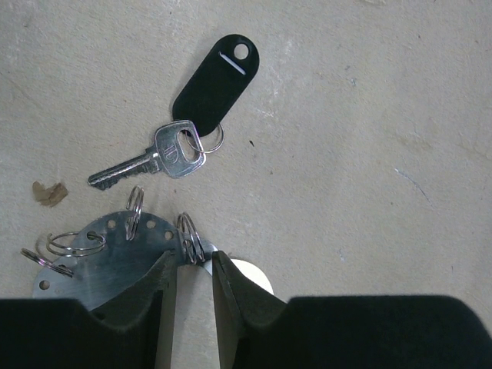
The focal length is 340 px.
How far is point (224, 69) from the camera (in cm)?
14.3
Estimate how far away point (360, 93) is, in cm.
17.2
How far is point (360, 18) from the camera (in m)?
0.168
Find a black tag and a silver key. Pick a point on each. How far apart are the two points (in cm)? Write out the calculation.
Black tag: at (221, 78), depth: about 14.4 cm
Silver key: at (164, 159), depth: about 15.0 cm
Offset in the image plane: about 4.2 cm
Depth offset = 15.0 - 14.4 = 0.6 cm
Total distance = sqrt(offset in the image plane^2 + depth offset^2) = sqrt(4.2^2 + 0.6^2) = 4.2 cm
